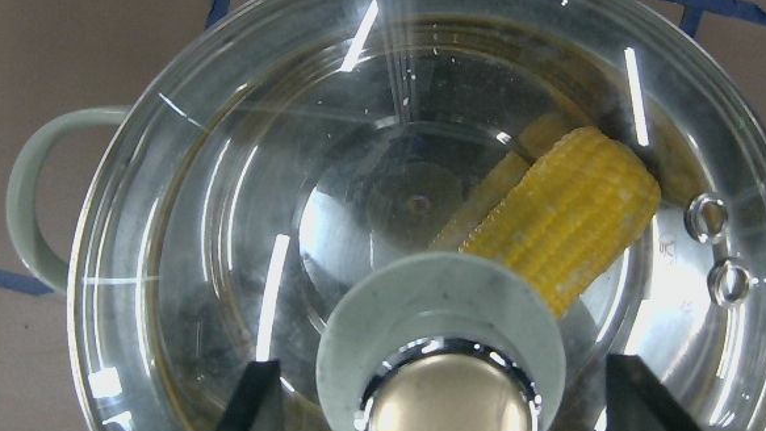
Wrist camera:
Prompt: Distance from the end of the fingers to the yellow corn cob, please.
Response: 104 mm

